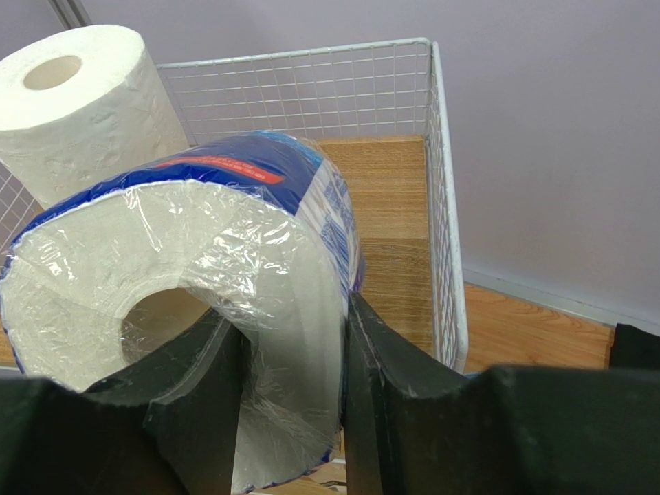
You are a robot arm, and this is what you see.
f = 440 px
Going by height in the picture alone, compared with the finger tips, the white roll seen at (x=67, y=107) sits higher.
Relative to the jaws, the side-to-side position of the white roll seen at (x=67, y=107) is 11.4 centimeters left.
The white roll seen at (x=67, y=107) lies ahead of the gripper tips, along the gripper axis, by 11.7 centimeters.
